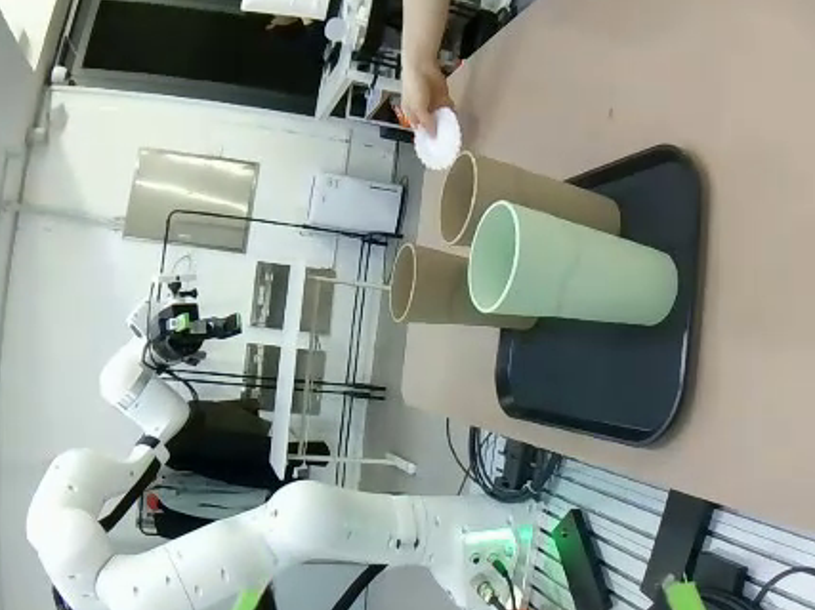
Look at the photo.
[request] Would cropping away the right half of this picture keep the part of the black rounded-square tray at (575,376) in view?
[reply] no
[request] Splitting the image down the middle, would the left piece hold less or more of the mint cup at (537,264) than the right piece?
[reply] less
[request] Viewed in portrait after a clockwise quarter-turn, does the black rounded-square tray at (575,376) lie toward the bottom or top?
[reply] bottom
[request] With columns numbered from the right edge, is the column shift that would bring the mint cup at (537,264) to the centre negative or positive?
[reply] positive
